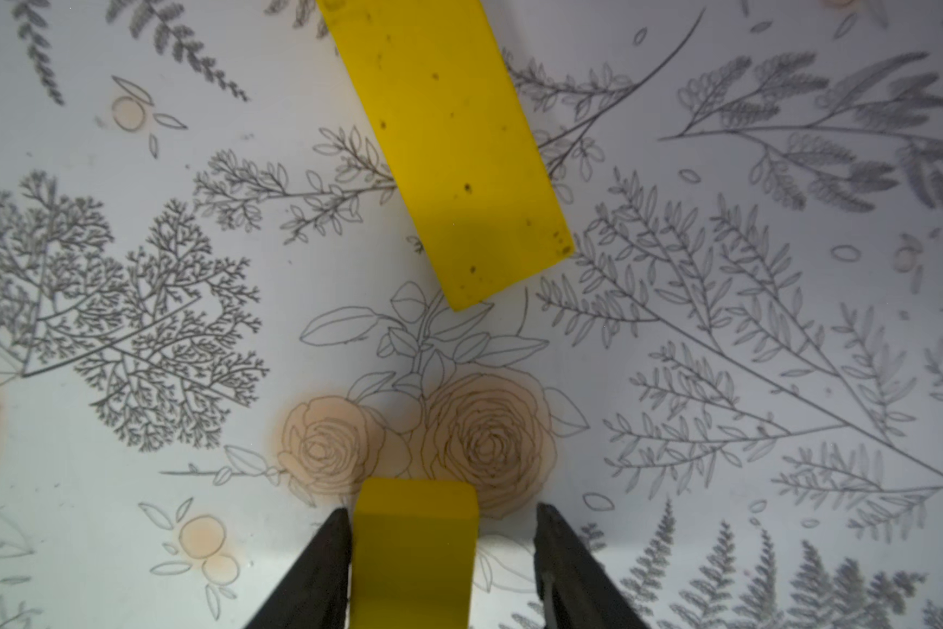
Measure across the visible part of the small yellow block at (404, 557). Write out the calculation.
Real size ~ 2.8 cm
Edge pixels: (352, 554), (474, 561)
Size in pixels = sqrt((474 - 352)**2 + (561 - 554)**2) = 122 px
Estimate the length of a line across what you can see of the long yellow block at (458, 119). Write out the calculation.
Real size ~ 3.0 cm
Edge pixels: (383, 153), (517, 94)
Size in pixels = sqrt((517 - 383)**2 + (153 - 94)**2) = 146 px
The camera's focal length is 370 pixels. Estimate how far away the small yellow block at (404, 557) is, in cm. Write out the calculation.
Distance = focal length * real size / size in pixels = 370 * 2.8 / 122 = 8.5 cm
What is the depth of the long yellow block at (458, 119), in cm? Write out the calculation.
Distance = focal length * real size / size in pixels = 370 * 3.0 / 146 = 7.6 cm
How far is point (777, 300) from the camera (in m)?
0.099
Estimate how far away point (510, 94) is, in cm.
7.6
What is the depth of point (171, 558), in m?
0.102
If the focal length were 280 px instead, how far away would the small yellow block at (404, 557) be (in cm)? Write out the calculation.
Distance = focal length * real size / size in pixels = 280 * 2.8 / 122 = 6.4 cm
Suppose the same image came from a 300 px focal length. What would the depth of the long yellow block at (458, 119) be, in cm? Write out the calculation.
Distance = focal length * real size / size in pixels = 300 * 3.0 / 146 = 6.2 cm
